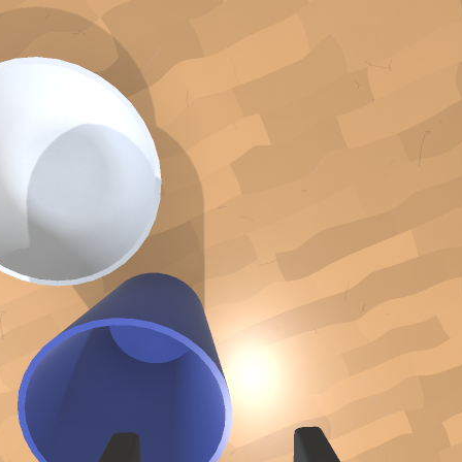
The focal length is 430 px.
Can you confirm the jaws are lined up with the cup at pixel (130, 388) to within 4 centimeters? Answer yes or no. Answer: no
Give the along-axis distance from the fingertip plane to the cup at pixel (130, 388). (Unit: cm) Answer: Still 13.7 centimeters.
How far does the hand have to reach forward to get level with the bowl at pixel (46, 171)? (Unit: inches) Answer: Approx. 6.2 inches.
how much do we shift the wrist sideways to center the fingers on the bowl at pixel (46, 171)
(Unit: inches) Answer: It comes to 3.7 inches to the left.
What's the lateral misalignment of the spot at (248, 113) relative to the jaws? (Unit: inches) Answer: Should be 0.8 inches to the right.
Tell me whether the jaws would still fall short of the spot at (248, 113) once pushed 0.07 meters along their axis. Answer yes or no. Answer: yes
